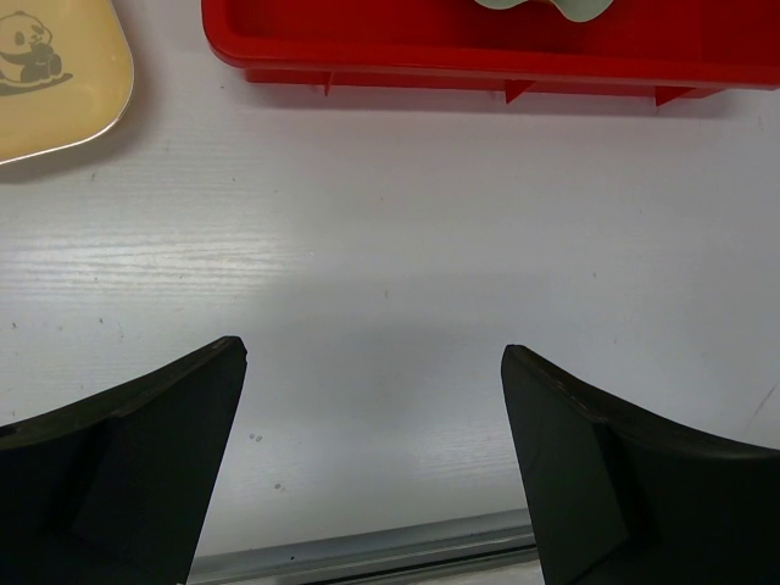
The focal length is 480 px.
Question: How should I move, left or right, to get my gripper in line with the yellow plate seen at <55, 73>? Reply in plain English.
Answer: Measured against the claw, the yellow plate seen at <55, 73> lies left.

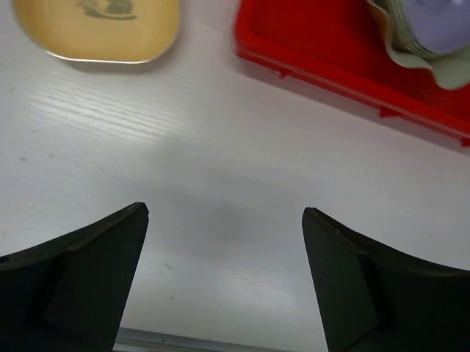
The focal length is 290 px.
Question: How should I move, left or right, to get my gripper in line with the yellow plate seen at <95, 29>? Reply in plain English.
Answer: Measured against the claw, the yellow plate seen at <95, 29> lies left.

